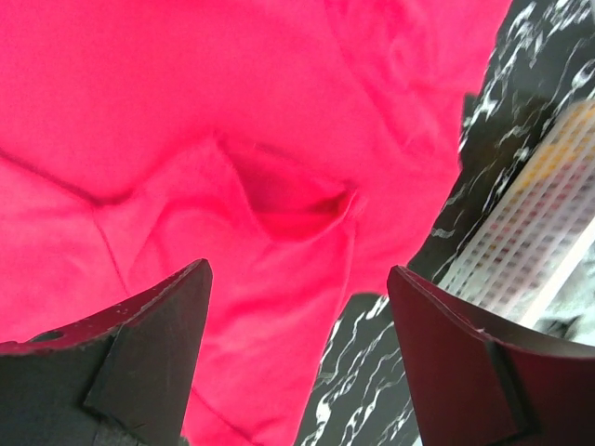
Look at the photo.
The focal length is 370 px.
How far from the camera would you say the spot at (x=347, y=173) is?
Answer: 26.8cm
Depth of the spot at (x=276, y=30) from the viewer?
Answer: 21.4cm
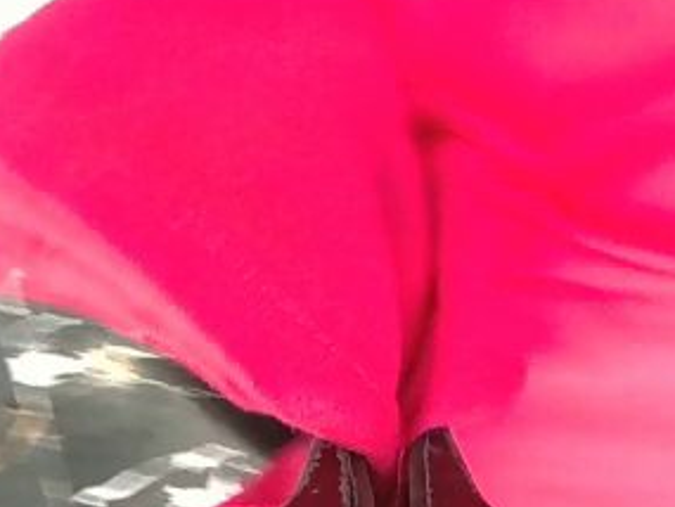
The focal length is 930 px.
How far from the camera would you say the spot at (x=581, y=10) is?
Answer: 20.3cm
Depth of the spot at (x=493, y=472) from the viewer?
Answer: 25.0cm
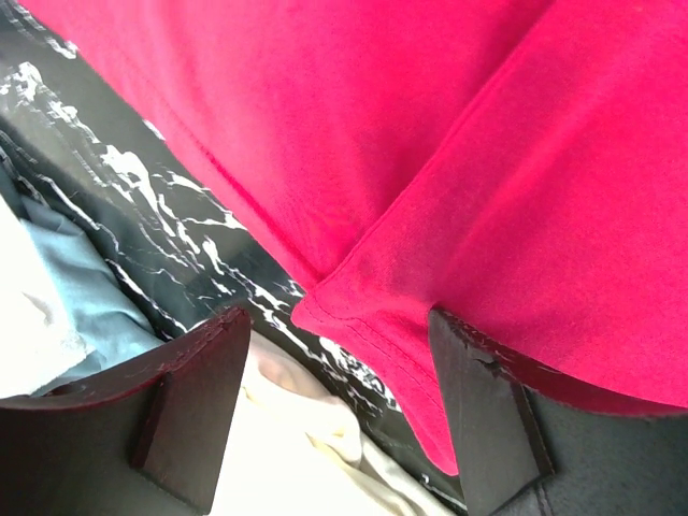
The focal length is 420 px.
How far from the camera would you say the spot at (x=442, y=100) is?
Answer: 11.1cm
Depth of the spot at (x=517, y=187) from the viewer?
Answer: 11.1cm
